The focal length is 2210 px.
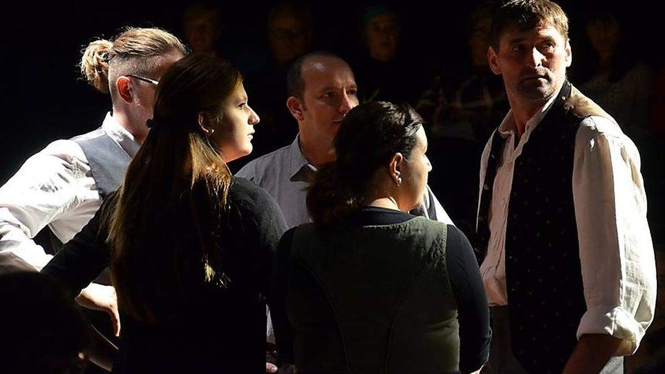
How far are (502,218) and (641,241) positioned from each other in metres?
0.76

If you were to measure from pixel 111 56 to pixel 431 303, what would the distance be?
197 centimetres

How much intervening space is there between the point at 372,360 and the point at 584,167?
39.5 inches

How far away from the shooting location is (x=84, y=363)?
9.09ft

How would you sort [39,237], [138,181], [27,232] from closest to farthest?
[138,181]
[27,232]
[39,237]

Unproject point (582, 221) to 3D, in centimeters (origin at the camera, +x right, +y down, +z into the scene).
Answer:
(58, 8, 511)

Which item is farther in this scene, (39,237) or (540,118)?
(39,237)

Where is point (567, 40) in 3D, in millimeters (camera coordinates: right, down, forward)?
(622, -388, 5859)

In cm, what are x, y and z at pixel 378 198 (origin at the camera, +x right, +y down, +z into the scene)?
(9, 2, 452)

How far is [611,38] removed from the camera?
367 inches

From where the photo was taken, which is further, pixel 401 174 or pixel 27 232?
pixel 27 232

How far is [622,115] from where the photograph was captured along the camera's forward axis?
918 cm

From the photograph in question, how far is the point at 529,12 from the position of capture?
5777 millimetres

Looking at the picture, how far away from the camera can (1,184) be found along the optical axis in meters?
9.23

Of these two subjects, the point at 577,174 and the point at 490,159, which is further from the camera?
the point at 490,159

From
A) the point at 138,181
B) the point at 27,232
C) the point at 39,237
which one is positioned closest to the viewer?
the point at 138,181

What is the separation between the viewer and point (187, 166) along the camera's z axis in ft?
14.8

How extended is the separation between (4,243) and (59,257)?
487 mm

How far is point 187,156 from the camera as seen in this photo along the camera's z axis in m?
4.55

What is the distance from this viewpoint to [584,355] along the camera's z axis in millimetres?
4973

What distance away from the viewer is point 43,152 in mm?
5762

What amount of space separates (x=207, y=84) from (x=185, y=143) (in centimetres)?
16

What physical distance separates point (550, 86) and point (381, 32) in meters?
3.94
